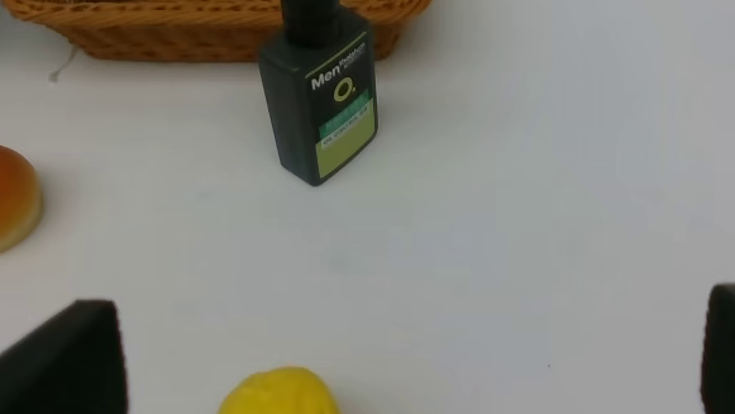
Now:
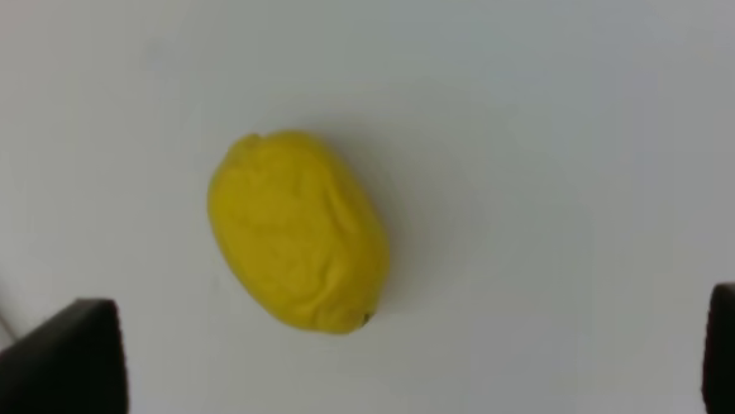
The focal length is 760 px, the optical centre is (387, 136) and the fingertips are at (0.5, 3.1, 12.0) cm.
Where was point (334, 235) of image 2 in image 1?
out of view
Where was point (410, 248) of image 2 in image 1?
out of view
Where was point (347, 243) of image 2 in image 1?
out of view
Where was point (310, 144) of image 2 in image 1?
[312, 376]
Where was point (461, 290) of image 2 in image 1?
out of view
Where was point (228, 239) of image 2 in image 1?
out of view
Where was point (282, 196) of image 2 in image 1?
[285, 411]
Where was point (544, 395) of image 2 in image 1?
out of view
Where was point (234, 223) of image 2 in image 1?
out of view
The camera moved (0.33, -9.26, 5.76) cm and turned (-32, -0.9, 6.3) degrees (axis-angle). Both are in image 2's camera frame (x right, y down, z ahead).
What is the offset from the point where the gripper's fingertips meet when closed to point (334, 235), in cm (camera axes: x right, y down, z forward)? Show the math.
In image 1: out of view, so can't triangulate
Depth ~ 27.1 cm
Right of the camera = (x - centre x) * depth / focal length = (334 - 387) * 27.1 / 760 = -1.9 cm
Down from the camera = (y - centre y) * depth / focal length = (235 - 136) * 27.1 / 760 = 3.5 cm
From the fingertips = (right, down, depth) - fingertips = (-1.9, 3.5, 27.1) - (0.5, 3.1, 12.0) = (-2.4, 0.4, 15.1) cm
Between the fingers? no
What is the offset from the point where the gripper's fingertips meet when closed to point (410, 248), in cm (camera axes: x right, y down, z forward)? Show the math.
In image 1: out of view, so can't triangulate
Depth ~ 32.6 cm
Right of the camera = (x - centre x) * depth / focal length = (410 - 387) * 32.6 / 760 = 1.0 cm
Down from the camera = (y - centre y) * depth / focal length = (248 - 136) * 32.6 / 760 = 4.8 cm
From the fingertips = (right, down, depth) - fingertips = (1.0, 4.8, 32.6) - (0.5, 3.1, 12.0) = (0.5, 1.7, 20.6) cm
Between the fingers? no
